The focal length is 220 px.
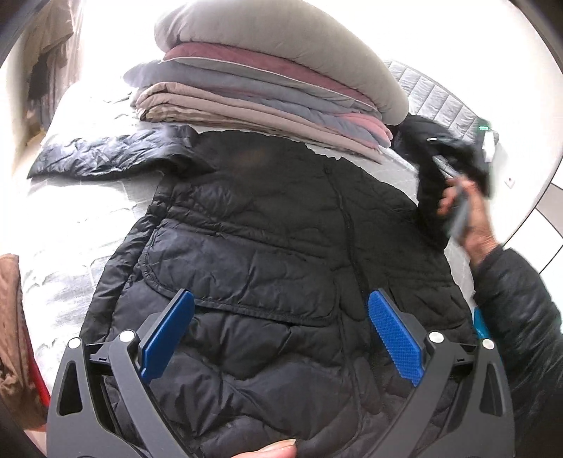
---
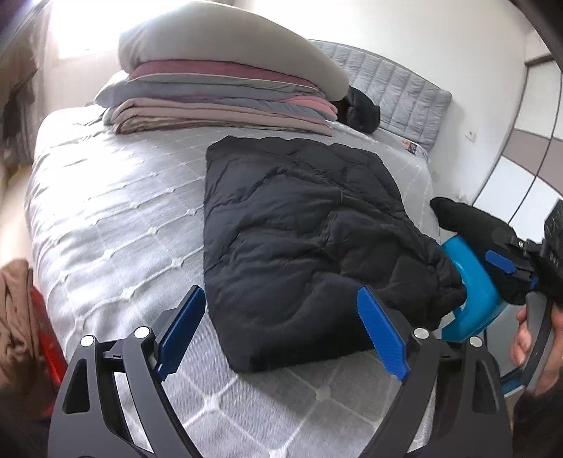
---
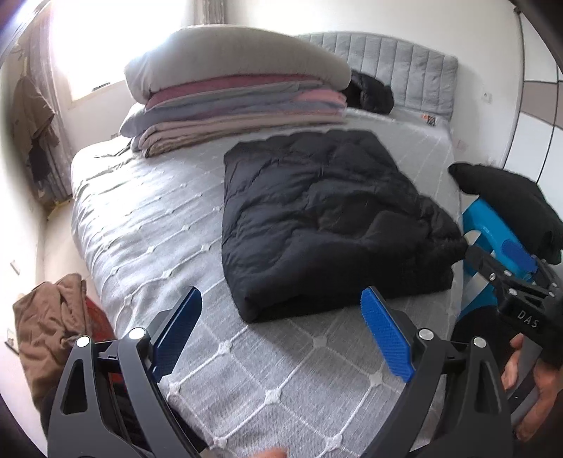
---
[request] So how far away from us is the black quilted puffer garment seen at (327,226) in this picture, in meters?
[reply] about 0.21 meters
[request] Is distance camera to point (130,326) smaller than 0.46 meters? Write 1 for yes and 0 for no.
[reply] 1
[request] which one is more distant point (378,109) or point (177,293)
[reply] point (378,109)
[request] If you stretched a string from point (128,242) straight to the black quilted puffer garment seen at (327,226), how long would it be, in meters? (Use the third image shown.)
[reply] about 0.35 meters
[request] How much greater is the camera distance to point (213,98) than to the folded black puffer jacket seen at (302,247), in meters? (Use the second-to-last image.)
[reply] about 0.42 meters
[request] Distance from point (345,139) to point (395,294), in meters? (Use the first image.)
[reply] about 0.57 meters
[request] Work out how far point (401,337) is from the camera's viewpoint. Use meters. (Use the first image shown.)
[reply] about 0.07 meters
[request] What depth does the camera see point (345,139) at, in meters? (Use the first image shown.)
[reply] about 0.68 meters
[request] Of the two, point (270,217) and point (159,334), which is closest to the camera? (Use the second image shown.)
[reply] point (159,334)
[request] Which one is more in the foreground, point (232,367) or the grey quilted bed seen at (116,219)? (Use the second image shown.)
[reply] point (232,367)
